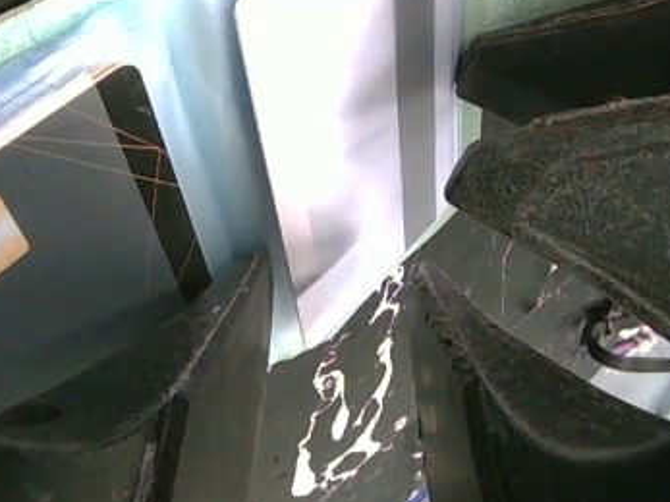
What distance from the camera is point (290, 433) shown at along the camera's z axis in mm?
208

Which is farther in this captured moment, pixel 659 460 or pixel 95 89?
pixel 95 89

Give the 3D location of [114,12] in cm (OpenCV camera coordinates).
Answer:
(-2.8, -3.1, 9.5)

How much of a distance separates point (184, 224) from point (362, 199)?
0.152 feet

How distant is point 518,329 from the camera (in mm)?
308

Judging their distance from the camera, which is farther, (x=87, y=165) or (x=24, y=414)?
(x=87, y=165)

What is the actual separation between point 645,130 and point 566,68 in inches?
2.06

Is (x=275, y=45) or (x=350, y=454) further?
(x=350, y=454)

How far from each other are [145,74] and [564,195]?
0.216 feet

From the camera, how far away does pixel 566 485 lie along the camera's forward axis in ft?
0.156

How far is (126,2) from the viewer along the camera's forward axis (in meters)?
0.097

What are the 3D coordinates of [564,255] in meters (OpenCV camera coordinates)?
(0.038, 0.001, 0.124)

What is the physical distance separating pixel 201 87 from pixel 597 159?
6.0cm

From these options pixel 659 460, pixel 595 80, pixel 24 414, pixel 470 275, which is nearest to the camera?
pixel 659 460

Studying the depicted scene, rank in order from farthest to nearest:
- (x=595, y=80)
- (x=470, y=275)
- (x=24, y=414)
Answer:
(x=470, y=275) > (x=595, y=80) > (x=24, y=414)

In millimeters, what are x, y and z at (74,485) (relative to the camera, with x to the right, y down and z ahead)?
(-16, 15, 49)

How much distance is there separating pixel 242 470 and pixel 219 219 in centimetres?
3.9

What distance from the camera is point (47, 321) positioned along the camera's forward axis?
0.108 metres

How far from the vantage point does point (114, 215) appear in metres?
0.107

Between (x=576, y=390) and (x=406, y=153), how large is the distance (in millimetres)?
83

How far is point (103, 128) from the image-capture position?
9.7cm

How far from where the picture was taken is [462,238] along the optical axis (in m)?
0.224

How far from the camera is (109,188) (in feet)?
0.339
